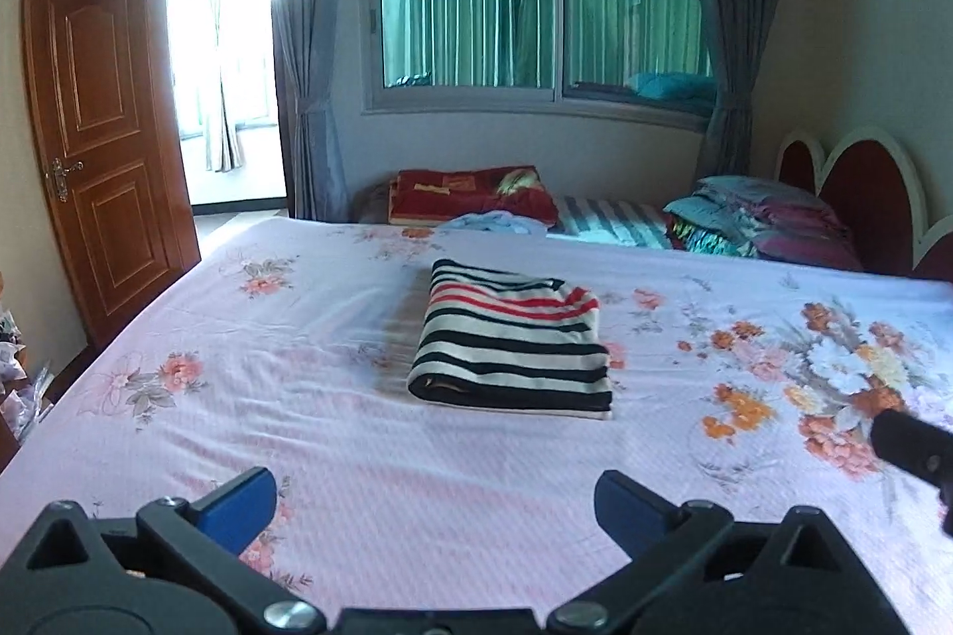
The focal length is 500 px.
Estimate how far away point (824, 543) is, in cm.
7.3
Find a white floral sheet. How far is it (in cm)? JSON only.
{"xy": [753, 374], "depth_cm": 56.0}
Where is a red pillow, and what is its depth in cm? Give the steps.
Pixel: (425, 198)
Opposite edges: (391, 195), (550, 196)
Size in the image = √((550 − 391)² + (196 − 195)²) = 159 px
Actual size ≈ 60.4 cm
Depth = focal length × actual size / size in the image = 500 × 60.4 / 159 = 189.9 cm
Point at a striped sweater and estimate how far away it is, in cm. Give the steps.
Pixel: (507, 341)
Opposite edges: (423, 327), (607, 361)
Size in the image = √((607 − 423)² + (361 − 327)²) = 187 px
Actual size ≈ 20.9 cm
Depth = focal length × actual size / size in the image = 500 × 20.9 / 187 = 55.9 cm
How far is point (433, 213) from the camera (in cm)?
166.1
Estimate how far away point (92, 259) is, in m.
1.866
